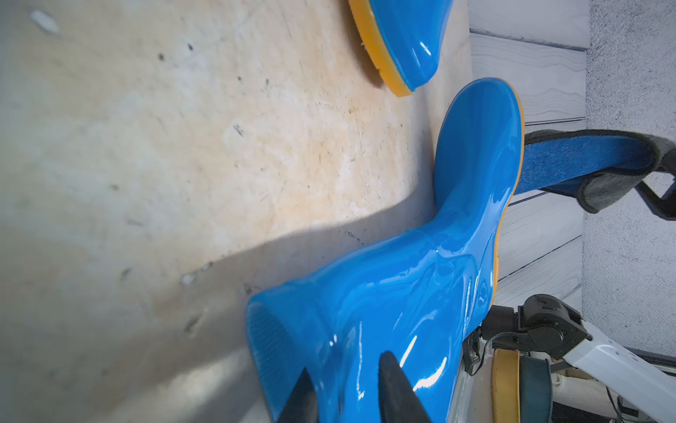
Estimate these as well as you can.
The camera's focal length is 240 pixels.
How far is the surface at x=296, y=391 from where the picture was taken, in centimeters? Roughly 7.0 centimeters from the viewpoint.
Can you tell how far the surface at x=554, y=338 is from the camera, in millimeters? Close to 358 millimeters.
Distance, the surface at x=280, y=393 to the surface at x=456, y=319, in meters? Looks like 0.136 meters.
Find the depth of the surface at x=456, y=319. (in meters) It's about 0.171 meters away.
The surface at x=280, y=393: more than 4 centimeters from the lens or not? Yes
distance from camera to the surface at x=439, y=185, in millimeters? It's 252 millimeters away.
